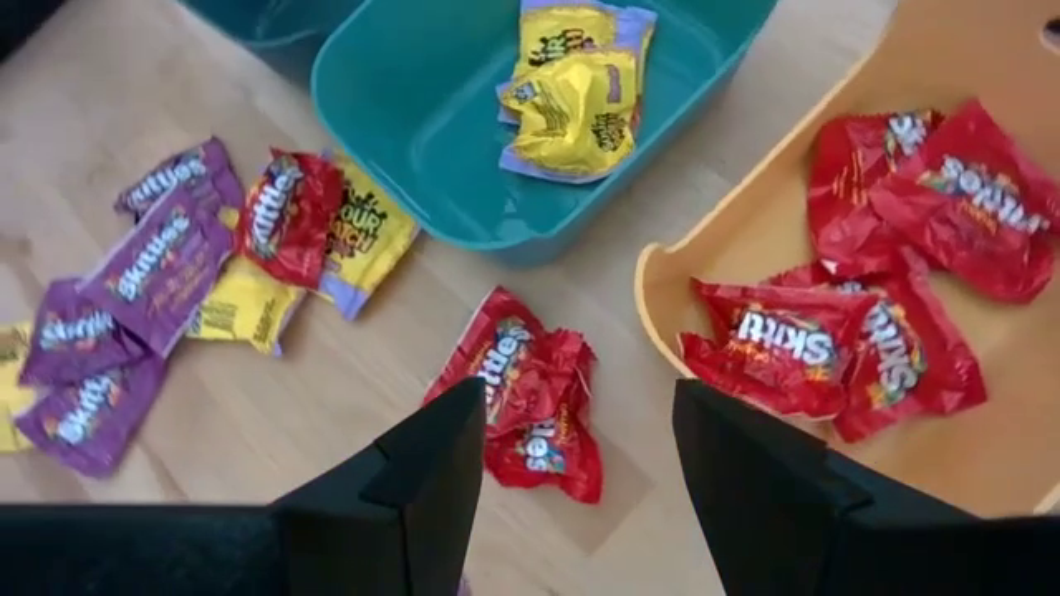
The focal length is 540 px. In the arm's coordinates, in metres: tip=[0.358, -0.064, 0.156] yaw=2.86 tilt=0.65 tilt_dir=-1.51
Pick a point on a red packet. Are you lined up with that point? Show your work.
Red packet: at (529, 394)
Where the gripper would land if lowered vertically: (633, 420)
Error right in the image: about -0.045 m
Error up in the image: about 0.011 m
Image right, in the arm's axes = (cos(yaw), sin(yaw)) = (cos(2.86), sin(2.86)) = (-0.961, 0.278)
Image up, in the arm's axes = (-sin(yaw), cos(yaw)) = (-0.278, -0.961)
Move = error right * image right + error up * image up = -0.045 * (-0.961, 0.278) + 0.011 * (-0.278, -0.961) = (0.040, -0.023) m
New position = tip + move = (0.358, -0.064) + (0.040, -0.023) = (0.398, -0.087) m
Distance to move = sqrt(0.040^2 + (-0.023)^2) = 0.046 m
Lined up (within 0.02 m)? 0.046 >= 0.02, so no
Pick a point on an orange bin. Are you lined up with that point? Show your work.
Orange bin: at (696, 272)
Where the gripper would land if lowered vertically: (633, 420)
Error right in the image: about 0.035 m
Error up in the image: about 0.069 m
Image right, in the arm's axes = (cos(yaw), sin(yaw)) = (cos(2.86), sin(2.86)) = (-0.961, 0.278)
Image up, in the arm's axes = (-sin(yaw), cos(yaw)) = (-0.278, -0.961)
Move = error right * image right + error up * image up = 0.035 * (-0.961, 0.278) + 0.069 * (-0.278, -0.961) = (-0.053, -0.057) m
New position = tip + move = (0.358, -0.064) + (-0.053, -0.057) = (0.305, -0.121) m
Distance to move = sqrt((-0.053)^2 + (-0.057)^2) = 0.078 m
Lined up (within 0.02 m)? 0.078 >= 0.02, so no
